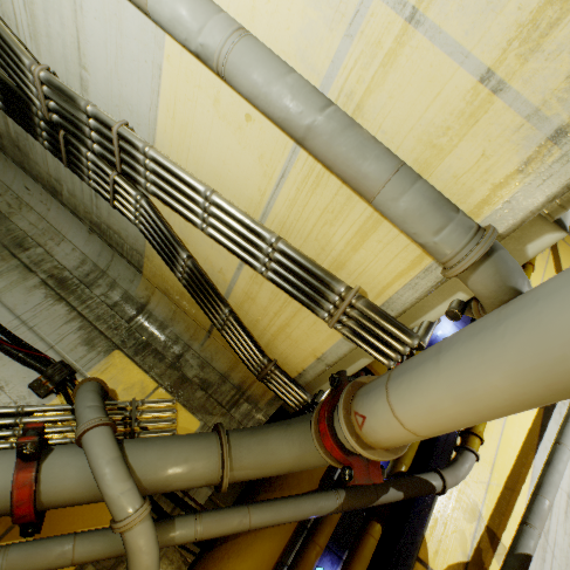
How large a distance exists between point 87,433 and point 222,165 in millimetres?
2411

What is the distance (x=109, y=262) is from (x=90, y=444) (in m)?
2.33

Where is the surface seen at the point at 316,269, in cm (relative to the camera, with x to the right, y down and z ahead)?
(22, -10, 258)

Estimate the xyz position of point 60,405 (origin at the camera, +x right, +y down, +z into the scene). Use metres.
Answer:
(-2.27, 1.23, 3.74)

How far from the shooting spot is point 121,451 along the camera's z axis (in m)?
3.07

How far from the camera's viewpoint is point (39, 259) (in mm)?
4548

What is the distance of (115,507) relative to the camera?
9.22 ft

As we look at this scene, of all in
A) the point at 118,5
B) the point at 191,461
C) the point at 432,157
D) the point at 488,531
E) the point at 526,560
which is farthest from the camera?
the point at 488,531

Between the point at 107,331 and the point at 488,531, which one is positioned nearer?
the point at 107,331

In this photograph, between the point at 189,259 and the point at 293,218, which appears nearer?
the point at 293,218

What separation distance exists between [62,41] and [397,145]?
266cm

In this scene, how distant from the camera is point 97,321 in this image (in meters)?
4.40

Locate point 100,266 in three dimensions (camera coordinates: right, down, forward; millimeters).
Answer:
(-2266, -216, 4658)

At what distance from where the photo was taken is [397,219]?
186cm

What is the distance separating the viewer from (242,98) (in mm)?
2315

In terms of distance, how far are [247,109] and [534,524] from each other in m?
5.70

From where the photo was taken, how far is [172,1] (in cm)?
192

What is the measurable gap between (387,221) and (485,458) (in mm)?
4907

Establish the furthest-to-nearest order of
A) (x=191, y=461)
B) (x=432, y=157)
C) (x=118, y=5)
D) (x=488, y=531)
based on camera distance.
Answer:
(x=488, y=531) > (x=191, y=461) > (x=118, y=5) > (x=432, y=157)

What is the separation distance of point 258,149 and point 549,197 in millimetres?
1627

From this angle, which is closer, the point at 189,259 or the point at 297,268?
the point at 297,268

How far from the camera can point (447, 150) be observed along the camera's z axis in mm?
1822

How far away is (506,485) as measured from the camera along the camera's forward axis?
5.23 metres
